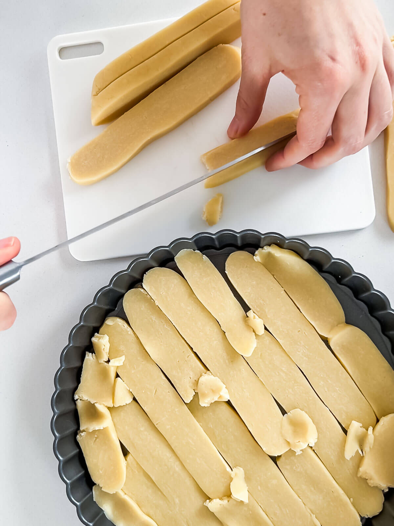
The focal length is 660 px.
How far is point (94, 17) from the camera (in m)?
0.517
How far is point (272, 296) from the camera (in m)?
0.474
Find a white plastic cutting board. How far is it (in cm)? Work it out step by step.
Location: (184, 164)
Edges: (55, 128), (373, 217)
Apparent size = √((373 − 55)² + (217 − 128)²) = 330 px
Physical size ≈ 25.2 cm
Depth = focal length × physical size ÷ apparent size = 660 × 25.2 ÷ 330 = 50.4 cm
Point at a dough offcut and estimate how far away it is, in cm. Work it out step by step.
Location: (156, 114)
Edges: (71, 178), (238, 53)
Apparent size = √((238 − 71)² + (178 − 53)²) = 209 px
Physical size ≈ 15.6 cm
Depth = focal length × physical size ÷ apparent size = 660 × 15.6 ÷ 209 = 49.3 cm
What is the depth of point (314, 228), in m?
0.502
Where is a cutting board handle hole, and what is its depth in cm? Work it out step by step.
Location: (81, 50)
Edges: (59, 54), (103, 47)
Apparent size = √((103 − 59)² + (54 − 47)²) = 45 px
Physical size ≈ 3.5 cm
Depth = focal length × physical size ÷ apparent size = 660 × 3.5 ÷ 45 = 51.3 cm
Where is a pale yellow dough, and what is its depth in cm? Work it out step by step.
Location: (218, 356)
Edges: (154, 268), (286, 449)
Apparent size = √((286 − 154)² + (449 − 268)²) = 224 px
Physical size ≈ 16.1 cm
Depth = focal length × physical size ÷ apparent size = 660 × 16.1 ÷ 224 = 47.4 cm
